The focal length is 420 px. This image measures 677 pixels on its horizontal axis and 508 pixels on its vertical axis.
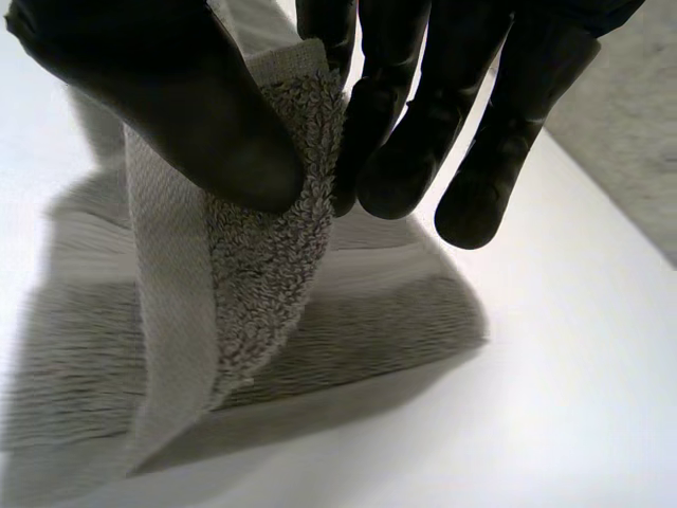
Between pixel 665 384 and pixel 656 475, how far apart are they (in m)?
0.102

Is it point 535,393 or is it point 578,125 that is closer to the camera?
point 535,393

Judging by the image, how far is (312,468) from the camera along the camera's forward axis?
0.676 ft

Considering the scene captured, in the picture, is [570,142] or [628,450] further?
[570,142]

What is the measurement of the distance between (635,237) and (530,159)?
0.527 feet

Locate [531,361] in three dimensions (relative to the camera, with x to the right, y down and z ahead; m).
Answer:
(0.149, 0.084, 0.313)

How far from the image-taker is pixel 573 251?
438 mm

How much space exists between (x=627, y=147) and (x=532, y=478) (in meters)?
0.471

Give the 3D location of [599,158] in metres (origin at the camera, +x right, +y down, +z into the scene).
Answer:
(0.360, -0.126, 0.563)

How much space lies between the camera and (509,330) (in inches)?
12.82

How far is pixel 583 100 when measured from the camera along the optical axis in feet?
1.877

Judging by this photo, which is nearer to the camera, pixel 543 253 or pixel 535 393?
pixel 535 393

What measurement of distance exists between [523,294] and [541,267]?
55 millimetres

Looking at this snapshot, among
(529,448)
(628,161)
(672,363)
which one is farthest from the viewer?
(628,161)

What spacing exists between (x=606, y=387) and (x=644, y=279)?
19.8 cm

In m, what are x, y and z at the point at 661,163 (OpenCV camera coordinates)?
(0.402, -0.107, 0.508)

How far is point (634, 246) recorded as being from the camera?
1.637ft

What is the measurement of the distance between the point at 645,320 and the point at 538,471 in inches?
9.82

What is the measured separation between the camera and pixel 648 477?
290 mm

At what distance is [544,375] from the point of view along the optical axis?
1.015 ft

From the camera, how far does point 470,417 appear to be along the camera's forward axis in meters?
0.258

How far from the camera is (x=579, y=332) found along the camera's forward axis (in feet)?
1.174

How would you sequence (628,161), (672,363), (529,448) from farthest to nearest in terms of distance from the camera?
(628,161) > (672,363) > (529,448)
